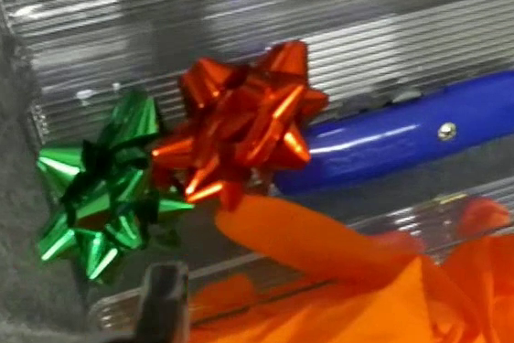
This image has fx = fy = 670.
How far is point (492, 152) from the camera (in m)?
0.29
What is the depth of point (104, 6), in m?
0.26
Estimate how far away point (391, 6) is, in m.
0.26
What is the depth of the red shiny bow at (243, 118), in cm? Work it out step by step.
True span: about 5.3 cm
Endpoints: (214, 198), (271, 47)
Span in pixels = sqrt((271 - 214)^2 + (198 - 47)^2) = 161 px
Depth = focal length * true span / span in pixels = 670 * 5.3 / 161 = 22.1 cm
